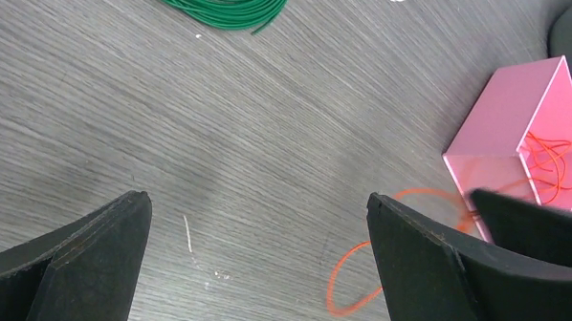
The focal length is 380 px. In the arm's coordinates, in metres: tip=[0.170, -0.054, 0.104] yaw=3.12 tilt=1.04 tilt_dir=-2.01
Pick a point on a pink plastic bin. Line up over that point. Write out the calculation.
Pink plastic bin: pixel (526, 98)
Going straight down, the gripper lands at: (169, 193)
Gap right in the picture ≈ 0.359 m
Gap up in the picture ≈ 0.088 m
Picture right, in the arm's axes = (cos(yaw), sin(yaw)) = (cos(3.12), sin(3.12)) = (-1.000, 0.022)
Picture up, in the arm's axes = (-sin(yaw), cos(yaw)) = (-0.022, -1.000)
Move = gap right × picture right + gap up × picture up = 0.359 × (-1.000, 0.022) + 0.088 × (-0.022, -1.000) = (-0.361, -0.080) m
Target = tip + move = (0.170, -0.054) + (-0.361, -0.080) = (-0.191, -0.134) m
Length of the move = √((-0.361)² + (-0.080)²) = 0.370 m
Already lined up (within 0.02 m)? 0.370 ≥ 0.02, so no
